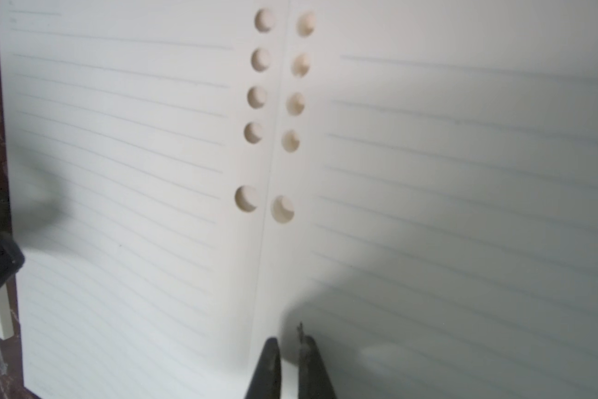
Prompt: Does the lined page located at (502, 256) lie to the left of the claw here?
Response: no

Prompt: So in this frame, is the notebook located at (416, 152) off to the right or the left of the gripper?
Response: right

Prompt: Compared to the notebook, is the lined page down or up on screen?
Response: down

